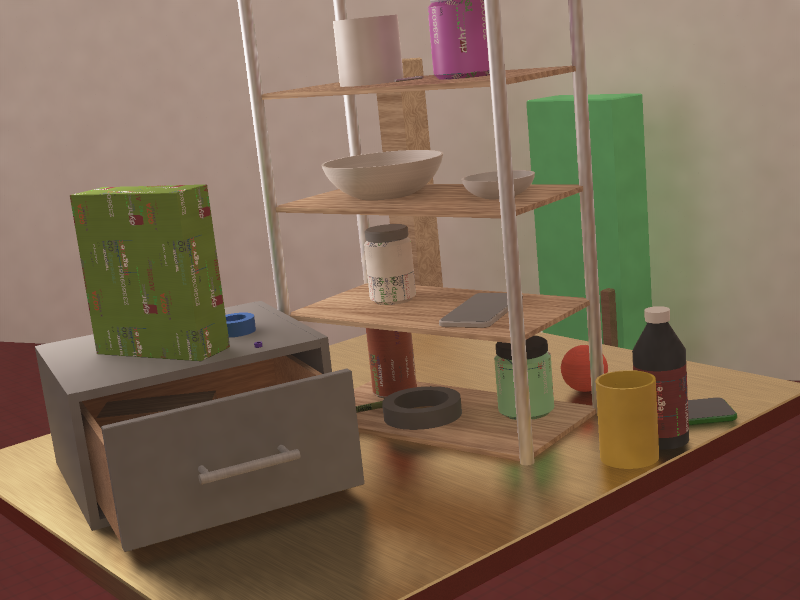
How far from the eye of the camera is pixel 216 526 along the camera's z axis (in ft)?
4.15

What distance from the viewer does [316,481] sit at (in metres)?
1.28

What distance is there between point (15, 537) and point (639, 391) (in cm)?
221.3

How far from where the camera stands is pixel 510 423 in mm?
1472

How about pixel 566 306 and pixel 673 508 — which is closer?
pixel 566 306

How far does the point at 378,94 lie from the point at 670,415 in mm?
1729

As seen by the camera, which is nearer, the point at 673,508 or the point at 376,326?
the point at 376,326

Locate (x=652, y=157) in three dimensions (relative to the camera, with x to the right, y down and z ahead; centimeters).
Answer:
(81.7, -46.1, 358.8)

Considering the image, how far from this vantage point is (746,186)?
348.2cm

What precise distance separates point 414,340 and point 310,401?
0.68m

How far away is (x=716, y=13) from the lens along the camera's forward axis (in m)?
3.39

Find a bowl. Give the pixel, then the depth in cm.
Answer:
(492, 187), 135.9 cm

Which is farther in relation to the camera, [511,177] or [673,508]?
[673,508]

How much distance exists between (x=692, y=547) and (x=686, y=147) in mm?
1457

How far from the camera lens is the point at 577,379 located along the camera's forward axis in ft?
5.10

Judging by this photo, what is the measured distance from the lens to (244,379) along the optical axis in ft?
4.92

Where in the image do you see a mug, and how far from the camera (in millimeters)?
(368, 50), 1420 millimeters

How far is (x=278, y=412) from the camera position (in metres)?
1.24

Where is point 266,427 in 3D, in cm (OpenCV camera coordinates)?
(-14.9, 14.3, 124.1)
